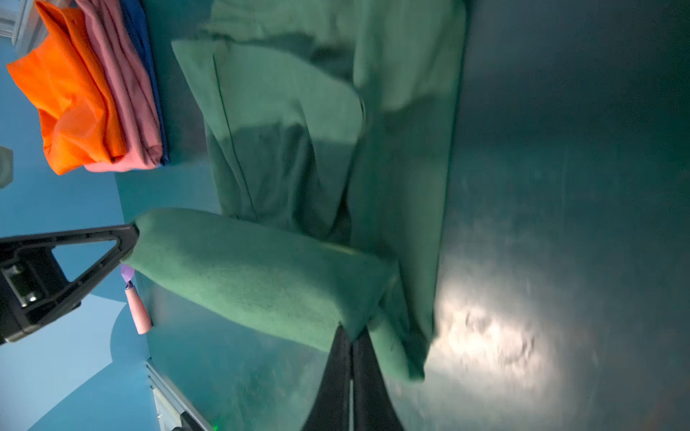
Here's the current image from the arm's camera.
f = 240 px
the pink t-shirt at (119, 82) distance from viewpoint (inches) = 11.8
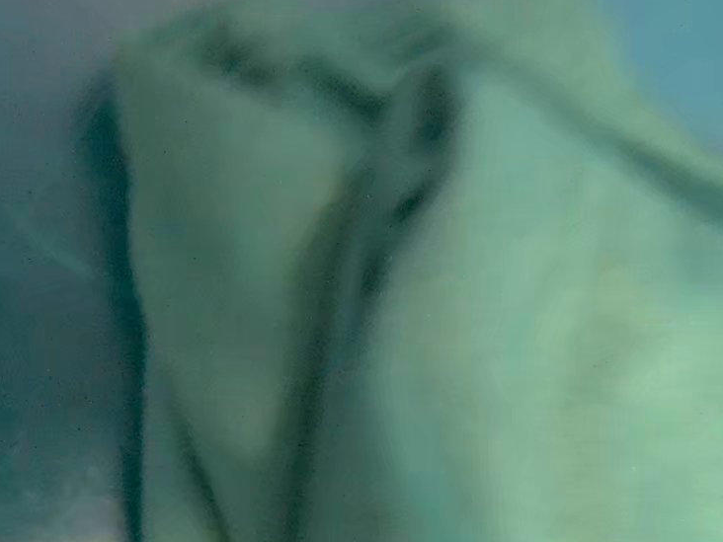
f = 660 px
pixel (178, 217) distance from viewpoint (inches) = 4.1
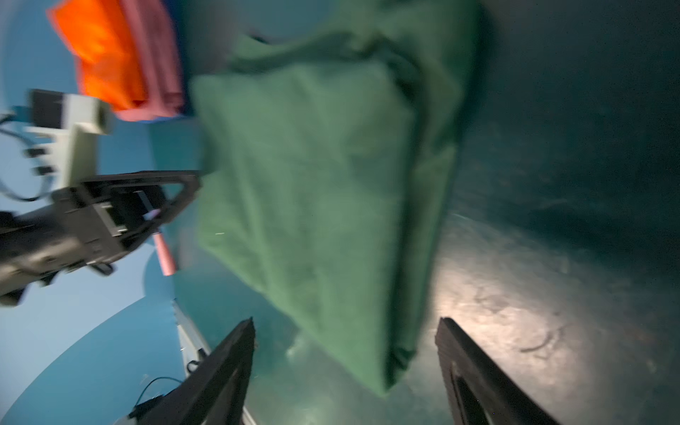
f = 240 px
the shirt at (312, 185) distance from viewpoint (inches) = 6.1
